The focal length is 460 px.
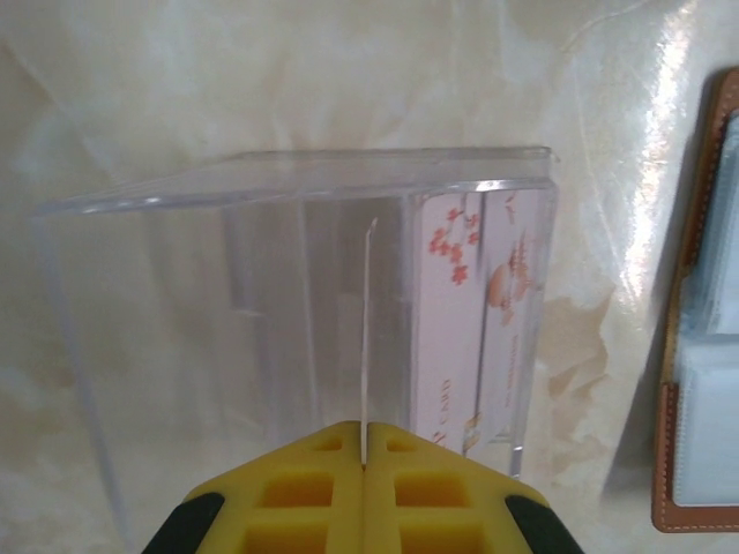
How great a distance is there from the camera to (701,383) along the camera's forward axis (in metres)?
0.15

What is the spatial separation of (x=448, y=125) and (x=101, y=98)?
102 millimetres

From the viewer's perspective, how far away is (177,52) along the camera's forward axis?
127 millimetres

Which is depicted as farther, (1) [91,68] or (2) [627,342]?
(2) [627,342]

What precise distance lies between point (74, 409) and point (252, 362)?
7.4 cm

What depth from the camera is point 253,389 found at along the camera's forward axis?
0.541 ft

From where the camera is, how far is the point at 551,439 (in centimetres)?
17.3

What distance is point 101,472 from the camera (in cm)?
18.1

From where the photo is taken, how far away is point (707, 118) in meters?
0.13

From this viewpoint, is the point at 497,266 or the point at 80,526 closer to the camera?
the point at 497,266

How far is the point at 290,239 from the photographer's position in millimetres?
143

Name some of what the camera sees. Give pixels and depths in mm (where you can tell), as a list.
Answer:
- clear tray (174, 346)
- thin card (366, 335): 153 mm

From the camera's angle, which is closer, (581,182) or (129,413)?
(581,182)

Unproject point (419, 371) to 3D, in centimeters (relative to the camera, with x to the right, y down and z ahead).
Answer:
(1.4, 2.2, 11.0)

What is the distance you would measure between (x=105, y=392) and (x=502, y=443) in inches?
5.90

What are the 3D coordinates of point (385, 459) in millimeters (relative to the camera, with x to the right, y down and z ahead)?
(4, 29, 74)

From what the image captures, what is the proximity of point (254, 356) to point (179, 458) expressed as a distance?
5.8 centimetres

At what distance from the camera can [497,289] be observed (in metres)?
0.13
